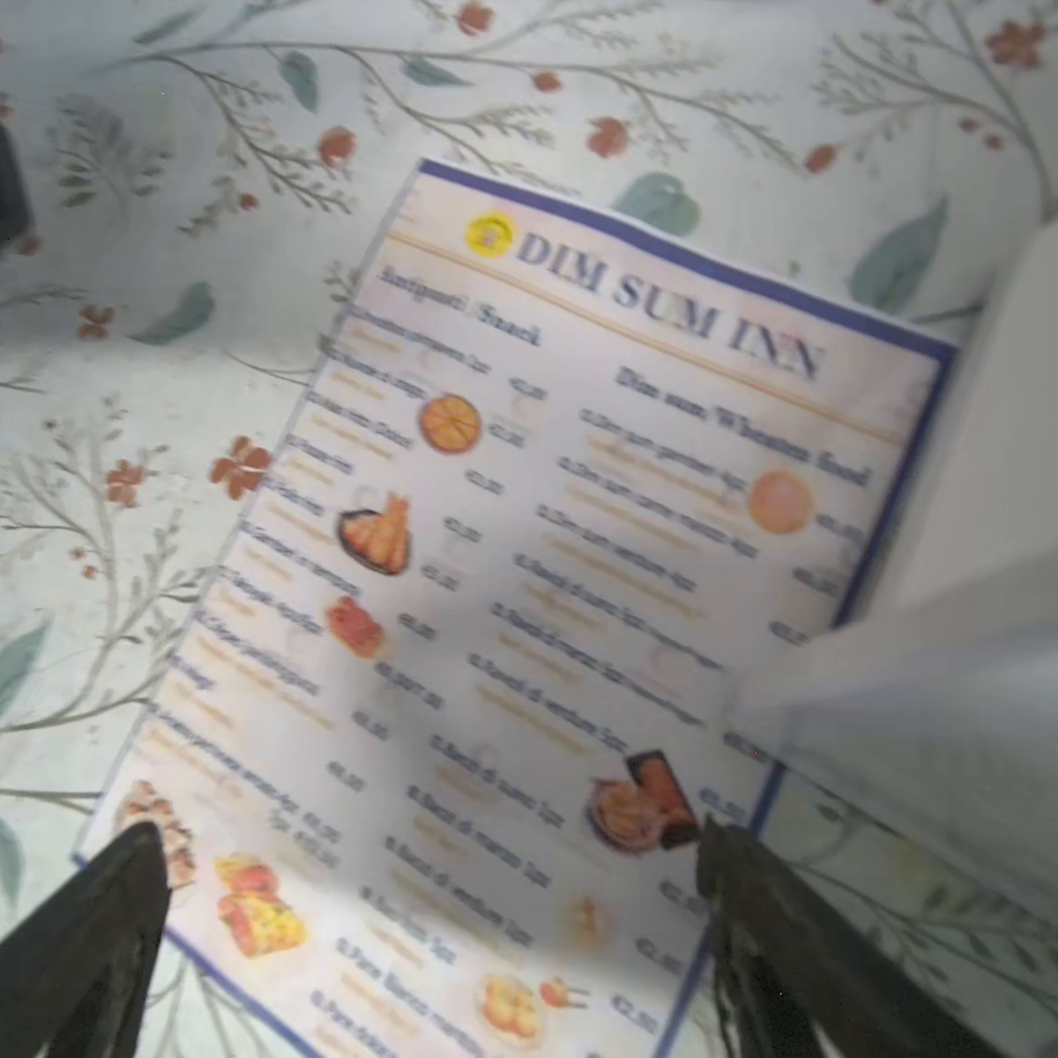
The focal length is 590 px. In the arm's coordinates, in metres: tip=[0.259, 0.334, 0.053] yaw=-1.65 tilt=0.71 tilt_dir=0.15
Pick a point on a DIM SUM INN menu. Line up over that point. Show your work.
DIM SUM INN menu: at (567, 504)
Going straight down, the gripper lands at: (484, 801)
Error right in the image: about 0.021 m
Error up in the image: about 0.065 m
Image right, in the arm's axes = (cos(yaw), sin(yaw)) = (cos(-1.65), sin(-1.65)) = (-0.079, -0.997)
Image up, in the arm's axes = (-sin(yaw), cos(yaw)) = (0.997, -0.079)
Move = error right * image right + error up * image up = 0.021 * (-0.079, -0.997) + 0.065 * (0.997, -0.079) = (0.063, -0.026) m
Goal = tip + move = (0.259, 0.334) + (0.063, -0.026) = (0.322, 0.308) m
Distance to move = sqrt(0.063^2 + (-0.026)^2) = 0.068 m
Lined up before the move (within 0.02 m)? 0.068 >= 0.02, so no
